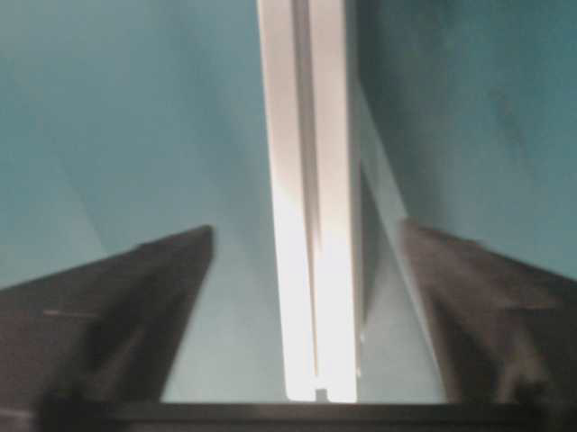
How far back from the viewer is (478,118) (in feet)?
0.783

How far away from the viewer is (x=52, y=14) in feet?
0.867

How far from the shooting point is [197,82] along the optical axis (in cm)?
26.0

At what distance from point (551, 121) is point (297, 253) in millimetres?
115

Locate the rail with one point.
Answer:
(311,197)

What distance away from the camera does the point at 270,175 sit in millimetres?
267

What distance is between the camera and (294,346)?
0.241 m

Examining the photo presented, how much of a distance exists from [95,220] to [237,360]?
0.103 metres

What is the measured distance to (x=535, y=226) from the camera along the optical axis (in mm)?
250

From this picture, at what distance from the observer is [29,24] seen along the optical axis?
0.268m

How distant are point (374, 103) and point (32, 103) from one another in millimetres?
163

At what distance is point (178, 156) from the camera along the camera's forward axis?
10.77 inches

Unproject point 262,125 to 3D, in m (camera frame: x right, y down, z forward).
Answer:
(-0.010, -0.044, 0.260)

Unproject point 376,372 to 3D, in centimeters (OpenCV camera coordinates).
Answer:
(4.4, 7.2, 28.4)

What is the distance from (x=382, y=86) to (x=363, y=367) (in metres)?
0.134
